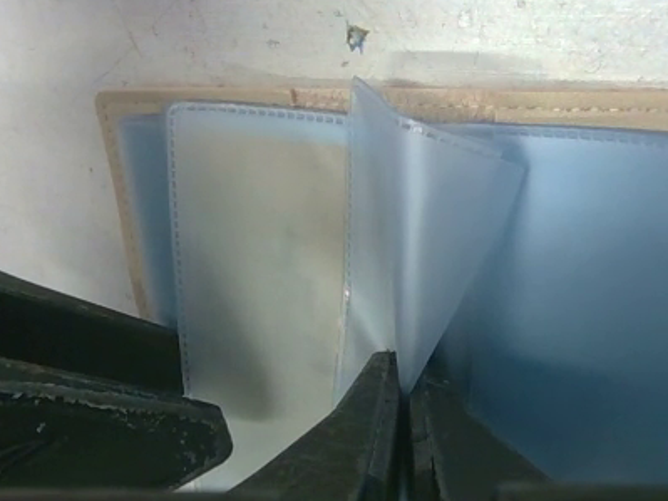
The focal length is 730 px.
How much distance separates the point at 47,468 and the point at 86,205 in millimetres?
87

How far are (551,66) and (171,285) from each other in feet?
0.331

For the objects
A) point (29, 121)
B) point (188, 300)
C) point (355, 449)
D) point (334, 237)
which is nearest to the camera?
point (355, 449)

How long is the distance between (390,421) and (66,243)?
14.5 cm

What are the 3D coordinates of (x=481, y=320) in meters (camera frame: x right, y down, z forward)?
(0.026, 0.012, 0.126)

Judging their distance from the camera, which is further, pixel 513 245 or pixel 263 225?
pixel 263 225

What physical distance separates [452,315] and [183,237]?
0.223 feet

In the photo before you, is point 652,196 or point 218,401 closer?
point 652,196

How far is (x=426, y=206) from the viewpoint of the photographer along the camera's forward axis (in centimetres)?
11.5

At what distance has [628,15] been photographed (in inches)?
4.23

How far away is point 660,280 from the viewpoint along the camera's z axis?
10.7 cm

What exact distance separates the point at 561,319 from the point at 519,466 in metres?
0.040

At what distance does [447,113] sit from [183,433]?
81mm

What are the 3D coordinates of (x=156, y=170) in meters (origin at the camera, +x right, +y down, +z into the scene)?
(-0.039, -0.018, 0.168)

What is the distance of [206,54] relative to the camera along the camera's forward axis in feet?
0.532

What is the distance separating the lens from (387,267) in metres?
0.126

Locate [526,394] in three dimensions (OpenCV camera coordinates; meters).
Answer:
(0.034, 0.025, 0.125)

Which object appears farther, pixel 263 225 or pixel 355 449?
pixel 263 225

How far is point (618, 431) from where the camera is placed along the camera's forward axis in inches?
4.60

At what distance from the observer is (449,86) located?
0.423 ft

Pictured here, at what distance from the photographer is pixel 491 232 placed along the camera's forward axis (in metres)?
0.119

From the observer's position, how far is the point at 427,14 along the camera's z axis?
0.419ft

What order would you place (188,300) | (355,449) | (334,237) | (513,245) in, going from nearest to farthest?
(355,449) < (513,245) < (334,237) < (188,300)
